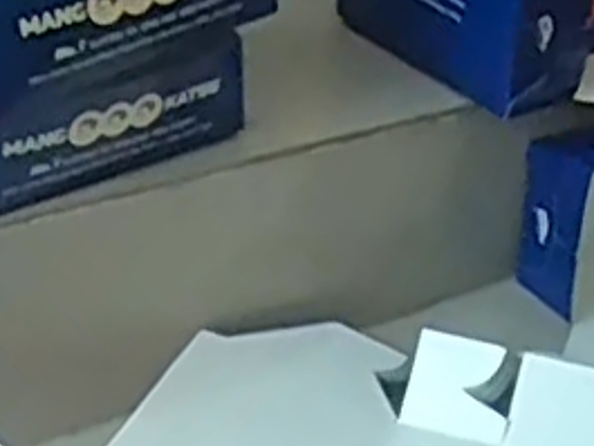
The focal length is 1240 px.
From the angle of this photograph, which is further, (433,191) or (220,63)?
(433,191)

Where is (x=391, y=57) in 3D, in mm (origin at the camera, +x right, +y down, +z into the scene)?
(60, -107, 797)

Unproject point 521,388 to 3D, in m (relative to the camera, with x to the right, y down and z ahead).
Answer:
(0.125, 0.092, 0.690)

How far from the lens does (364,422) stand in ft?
2.306

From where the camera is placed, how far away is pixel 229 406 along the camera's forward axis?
703 mm

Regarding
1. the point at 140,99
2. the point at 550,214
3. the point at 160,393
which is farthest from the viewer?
the point at 550,214

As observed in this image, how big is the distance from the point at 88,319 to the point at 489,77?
12.26 inches

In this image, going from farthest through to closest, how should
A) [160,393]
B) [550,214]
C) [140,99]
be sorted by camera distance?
[550,214]
[160,393]
[140,99]

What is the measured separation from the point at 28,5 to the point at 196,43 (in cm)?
10.2

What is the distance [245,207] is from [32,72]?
0.305 m

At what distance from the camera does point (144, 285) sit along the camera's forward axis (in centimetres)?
84.7

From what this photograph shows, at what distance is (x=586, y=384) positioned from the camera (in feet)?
2.244

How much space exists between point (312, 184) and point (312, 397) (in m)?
0.182

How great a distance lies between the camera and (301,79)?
828 mm

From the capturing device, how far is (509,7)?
675mm

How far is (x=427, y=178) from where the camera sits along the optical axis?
82.1cm

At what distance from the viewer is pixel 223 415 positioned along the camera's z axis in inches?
27.62

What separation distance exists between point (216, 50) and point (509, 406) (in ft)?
0.831

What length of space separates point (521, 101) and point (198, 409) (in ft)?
0.815

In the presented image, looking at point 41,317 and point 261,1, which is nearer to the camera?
point 261,1

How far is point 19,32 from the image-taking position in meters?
0.545

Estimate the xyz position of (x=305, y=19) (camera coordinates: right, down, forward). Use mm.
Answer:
(6, -135, 821)

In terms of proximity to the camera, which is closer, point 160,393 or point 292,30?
point 160,393
